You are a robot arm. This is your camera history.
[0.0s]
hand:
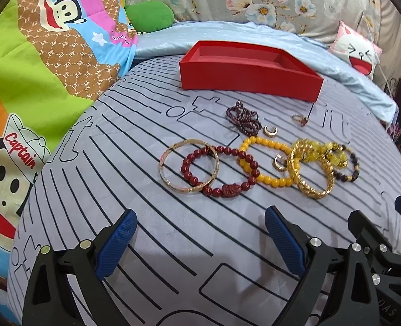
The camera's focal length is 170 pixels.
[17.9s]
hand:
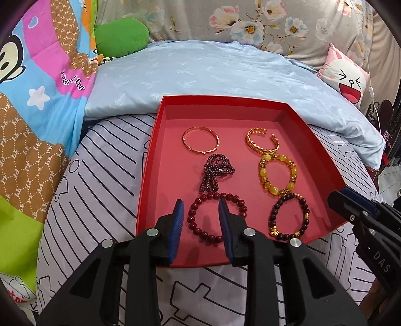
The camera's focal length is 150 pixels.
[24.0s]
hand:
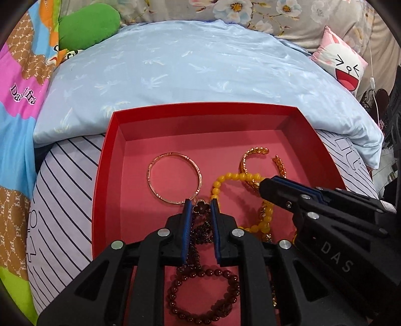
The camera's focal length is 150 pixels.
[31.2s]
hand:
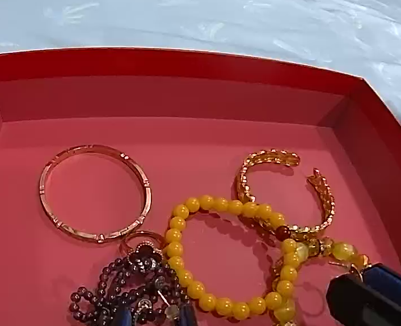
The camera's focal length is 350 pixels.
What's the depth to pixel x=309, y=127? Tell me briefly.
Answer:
The depth is 24.4 cm.
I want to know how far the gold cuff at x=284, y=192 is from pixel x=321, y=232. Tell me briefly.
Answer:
3.2 cm
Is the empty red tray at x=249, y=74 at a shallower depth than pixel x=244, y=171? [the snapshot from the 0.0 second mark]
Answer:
No.
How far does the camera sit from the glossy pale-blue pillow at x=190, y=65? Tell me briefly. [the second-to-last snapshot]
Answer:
Roughly 24.1 cm.
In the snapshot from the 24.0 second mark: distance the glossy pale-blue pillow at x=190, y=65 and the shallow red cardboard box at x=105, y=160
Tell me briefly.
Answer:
About 22.5 cm.
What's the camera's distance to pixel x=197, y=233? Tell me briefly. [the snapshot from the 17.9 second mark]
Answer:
Looks like 14.6 cm.
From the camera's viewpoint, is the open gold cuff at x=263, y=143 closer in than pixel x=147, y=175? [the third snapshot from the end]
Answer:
No.
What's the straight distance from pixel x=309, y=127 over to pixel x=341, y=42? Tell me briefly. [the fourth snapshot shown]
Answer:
Straight line: 12.2 cm.
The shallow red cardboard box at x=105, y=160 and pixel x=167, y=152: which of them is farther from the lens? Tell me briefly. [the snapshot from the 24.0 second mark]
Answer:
Looks like pixel x=167, y=152.
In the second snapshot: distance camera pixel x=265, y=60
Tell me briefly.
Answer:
Depth: 60.9 cm.
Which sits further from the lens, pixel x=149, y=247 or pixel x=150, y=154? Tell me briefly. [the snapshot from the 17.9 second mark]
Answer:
My answer is pixel x=150, y=154.
